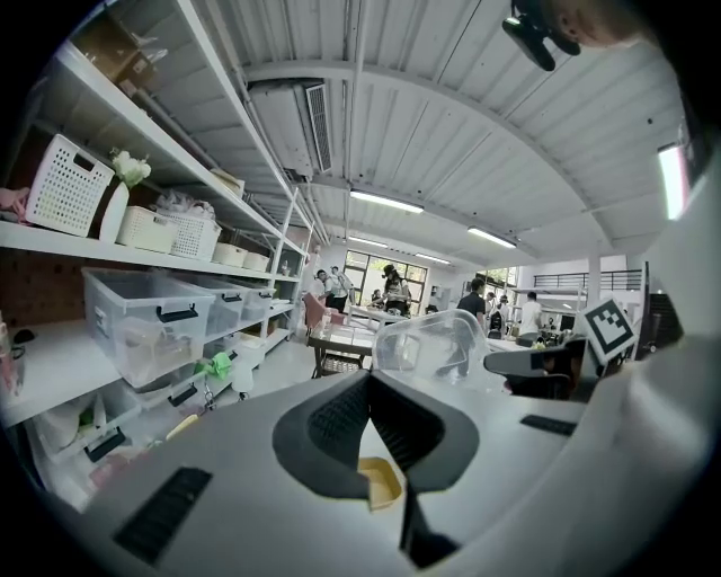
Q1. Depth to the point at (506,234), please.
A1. The distance from the camera to the point at (506,234) comes out to 10.1 feet.

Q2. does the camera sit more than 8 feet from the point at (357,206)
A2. yes

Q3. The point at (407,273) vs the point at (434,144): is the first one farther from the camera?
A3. yes

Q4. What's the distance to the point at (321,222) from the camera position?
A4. The distance from the camera to the point at (321,222) is 14.7 feet.

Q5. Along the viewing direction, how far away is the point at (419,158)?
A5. The distance between the lens and the point at (419,158) is 6.2 feet.

